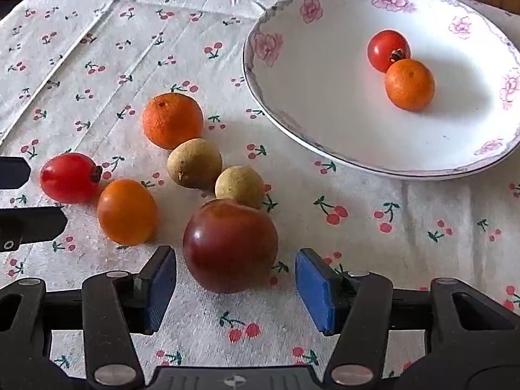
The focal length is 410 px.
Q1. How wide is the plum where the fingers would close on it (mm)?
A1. 40

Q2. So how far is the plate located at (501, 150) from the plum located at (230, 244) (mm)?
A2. 142

